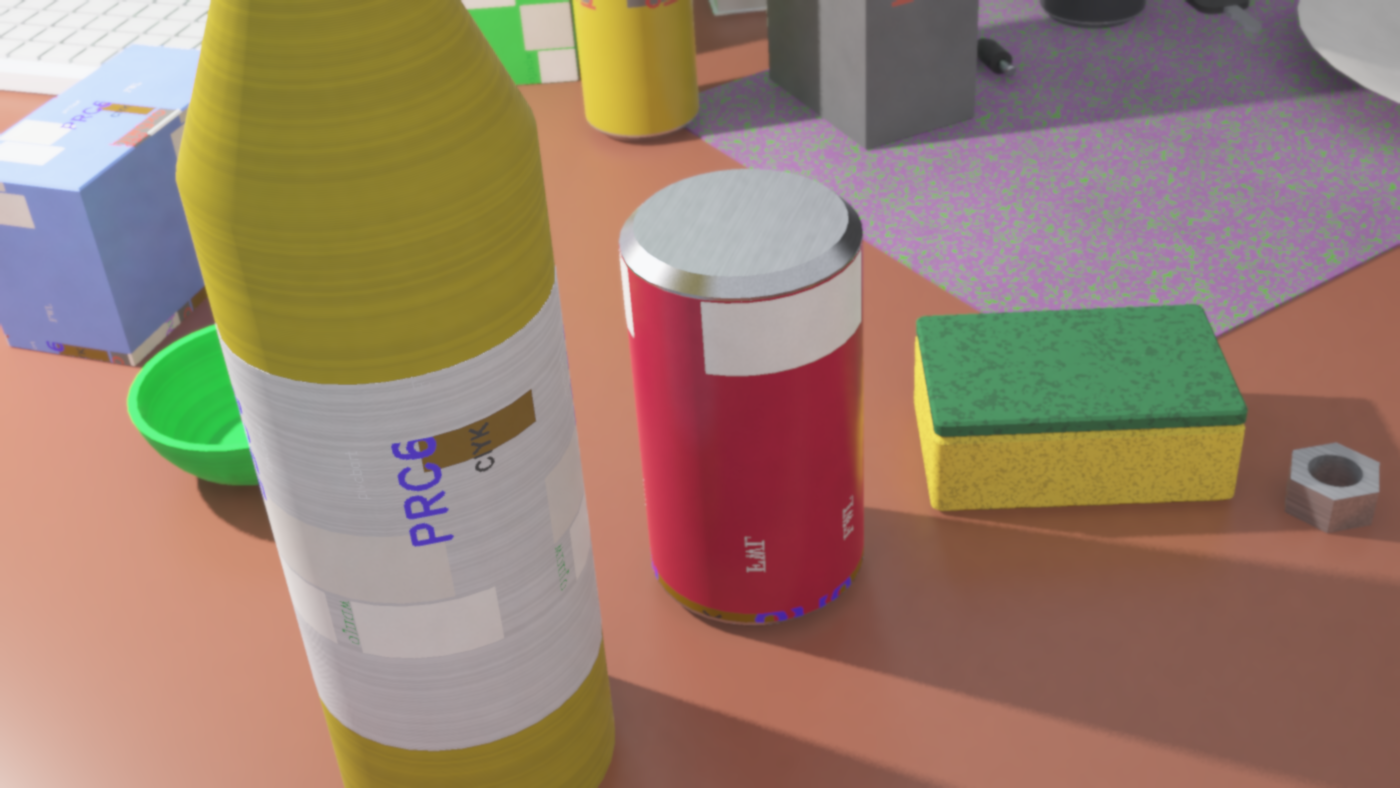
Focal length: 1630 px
Operator: the can at (749, 391) broader than 1 inch
a) Yes b) No
Robot: a) Yes
Operator: the nut broader than 0.44 inches
a) Yes b) No
Robot: a) Yes
Operator: Depth of the sponge at (1076, 408) from the viewer?
a) 19.8 inches b) 39.2 inches
Robot: a) 19.8 inches
Operator: How far does the can at (749, 391) extend at its longest?
a) 8.3 inches b) 2.0 inches c) 3.3 inches d) 5.2 inches
Robot: d) 5.2 inches
Operator: Which is further into the scene, the plug or the nut?
a) the plug b) the nut
Robot: a) the plug
